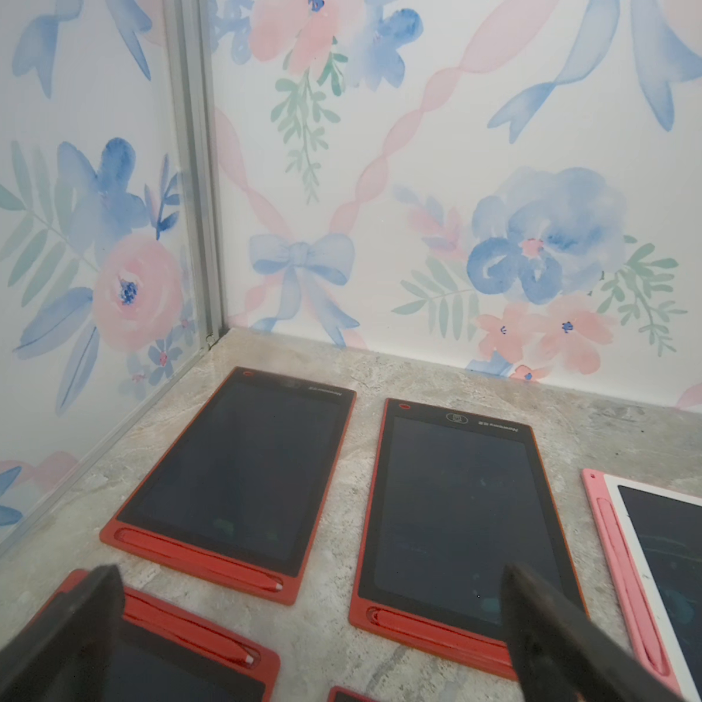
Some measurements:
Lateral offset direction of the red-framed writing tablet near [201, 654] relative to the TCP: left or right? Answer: left
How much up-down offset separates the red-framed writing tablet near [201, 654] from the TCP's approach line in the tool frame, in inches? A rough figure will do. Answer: 6 down
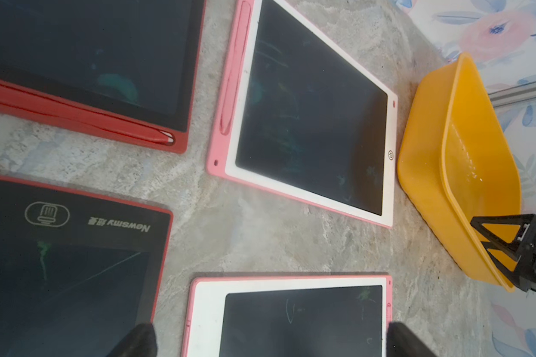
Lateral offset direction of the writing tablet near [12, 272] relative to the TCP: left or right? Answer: left
